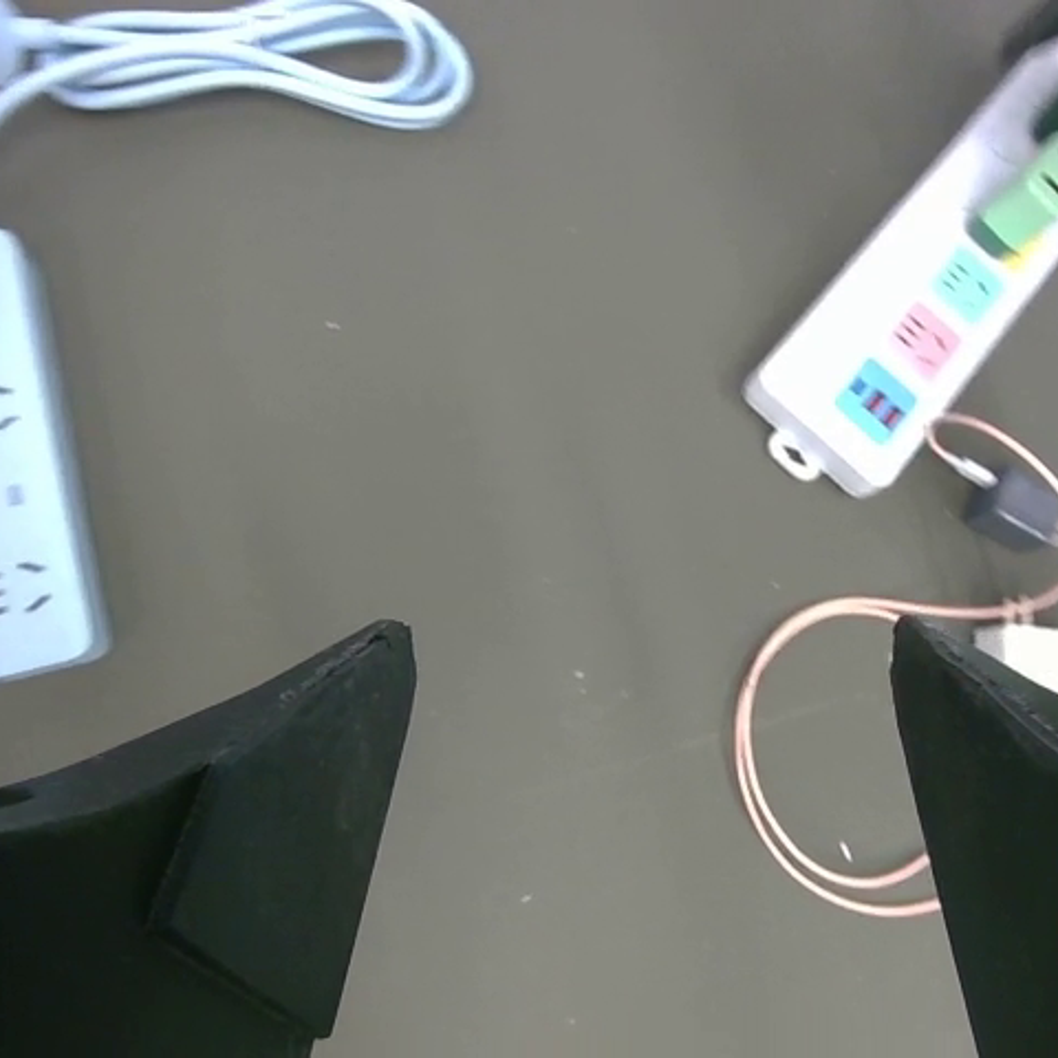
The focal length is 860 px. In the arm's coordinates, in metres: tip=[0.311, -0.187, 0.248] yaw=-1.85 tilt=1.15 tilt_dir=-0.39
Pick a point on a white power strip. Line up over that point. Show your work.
White power strip: at (893, 340)
Going straight down, the gripper lands at: (532, 712)
Error right in the image ≈ 0.162 m
Error up in the image ≈ 0.172 m
Image right, in the arm's axes = (cos(yaw), sin(yaw)) = (cos(-1.85), sin(-1.85)) = (-0.276, -0.961)
Image up, in the arm's axes = (-sin(yaw), cos(yaw)) = (0.961, -0.276)
Move = error right × image right + error up × image up = 0.162 × (-0.276, -0.961) + 0.172 × (0.961, -0.276) = (0.121, -0.203) m
New position = tip + move = (0.311, -0.187) + (0.121, -0.203) = (0.432, -0.390) m
Distance to move = √(0.121² + (-0.203)²) = 0.236 m
Lined up to begin with (within 0.02 m)? 0.236 ≥ 0.02, so no
